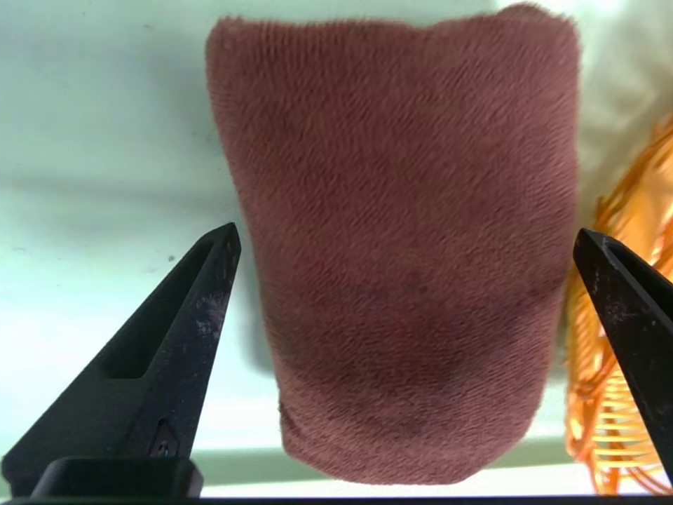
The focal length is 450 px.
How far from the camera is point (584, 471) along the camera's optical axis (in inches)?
8.70

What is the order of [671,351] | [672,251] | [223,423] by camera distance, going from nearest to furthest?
[671,351] < [672,251] < [223,423]

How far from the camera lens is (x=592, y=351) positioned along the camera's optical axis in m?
0.14

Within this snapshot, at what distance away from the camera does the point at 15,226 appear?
0.14 metres

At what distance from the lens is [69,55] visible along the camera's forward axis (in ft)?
0.40

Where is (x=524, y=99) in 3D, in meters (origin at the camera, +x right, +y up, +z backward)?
(0.037, 0.030, -0.087)

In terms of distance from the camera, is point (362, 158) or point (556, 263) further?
point (556, 263)

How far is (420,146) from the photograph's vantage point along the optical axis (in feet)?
0.28

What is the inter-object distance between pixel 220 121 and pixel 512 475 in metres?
0.21

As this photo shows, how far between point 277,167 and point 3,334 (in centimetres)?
11.6

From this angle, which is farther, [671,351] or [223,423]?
[223,423]

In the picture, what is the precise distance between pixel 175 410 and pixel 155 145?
0.08 metres

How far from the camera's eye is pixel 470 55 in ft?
0.26

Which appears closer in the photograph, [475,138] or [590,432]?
[475,138]

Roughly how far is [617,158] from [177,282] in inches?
5.99

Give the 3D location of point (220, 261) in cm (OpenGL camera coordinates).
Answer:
(-2.7, -0.2, -11.0)

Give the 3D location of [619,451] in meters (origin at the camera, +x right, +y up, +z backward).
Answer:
(0.100, -0.070, -0.151)

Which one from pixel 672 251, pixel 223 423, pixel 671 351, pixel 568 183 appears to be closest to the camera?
pixel 671 351

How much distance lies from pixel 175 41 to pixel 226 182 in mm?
40

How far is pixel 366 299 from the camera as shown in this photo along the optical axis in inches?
3.87

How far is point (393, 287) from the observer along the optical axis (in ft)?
0.32

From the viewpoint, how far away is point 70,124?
127mm
